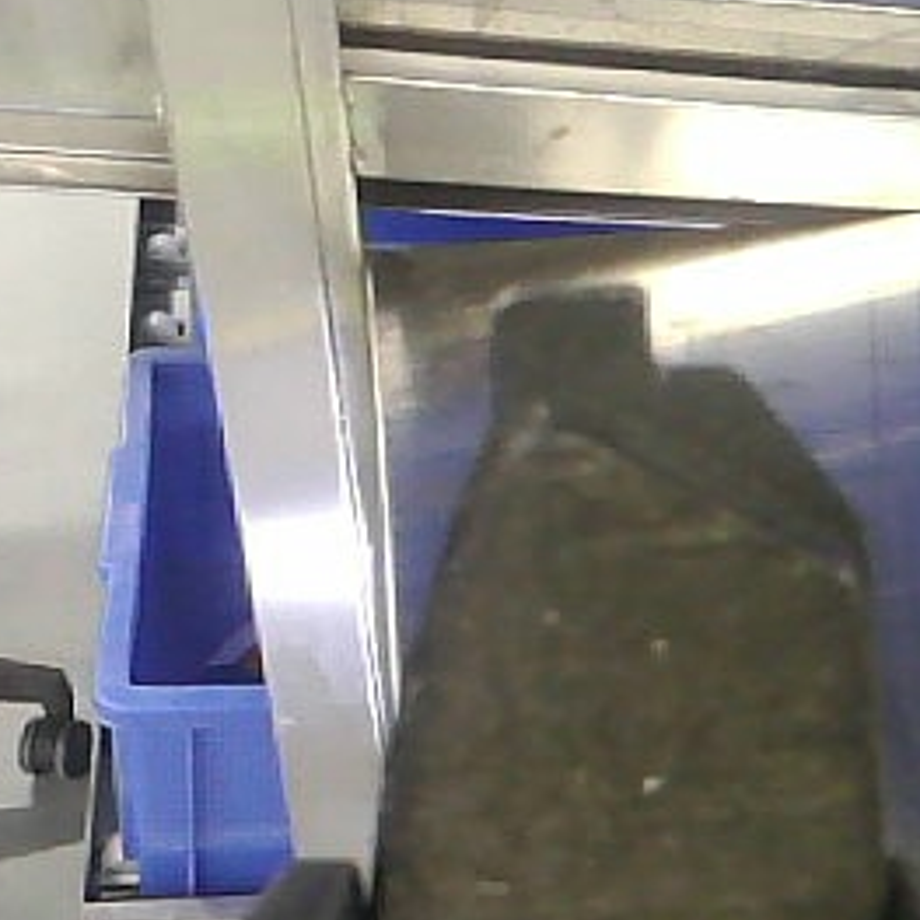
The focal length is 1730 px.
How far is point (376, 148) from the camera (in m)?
0.648
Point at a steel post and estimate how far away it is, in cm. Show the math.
Position in the image: (271, 302)
Endpoints: (207, 323), (370, 304)
Span in the image = sqrt((370 - 207)^2 + (323 - 304)^2) = 164 px
Actual span: about 6.2 cm
Depth = focal length * actual span / span in the image = 1730 * 6.2 / 164 = 65.4 cm
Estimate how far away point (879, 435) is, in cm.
57.3
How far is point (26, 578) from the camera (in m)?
1.699
